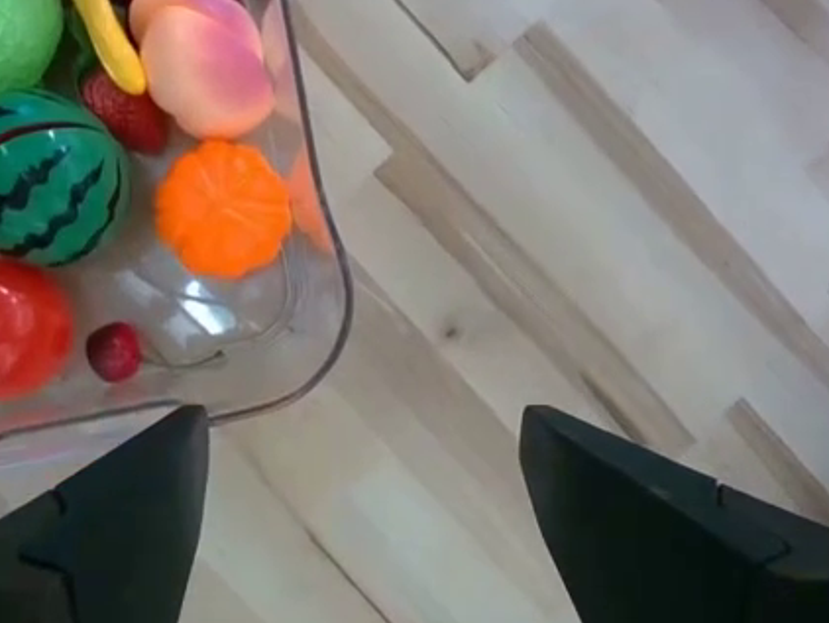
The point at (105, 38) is 44mm above the table.
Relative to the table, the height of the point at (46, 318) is 38mm.
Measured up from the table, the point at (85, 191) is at 56mm.
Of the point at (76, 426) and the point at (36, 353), the point at (76, 426) is lower.
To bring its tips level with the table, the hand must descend 166mm.
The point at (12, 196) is 64mm above the table.
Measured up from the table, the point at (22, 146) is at 66mm.
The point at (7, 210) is 62mm above the table.
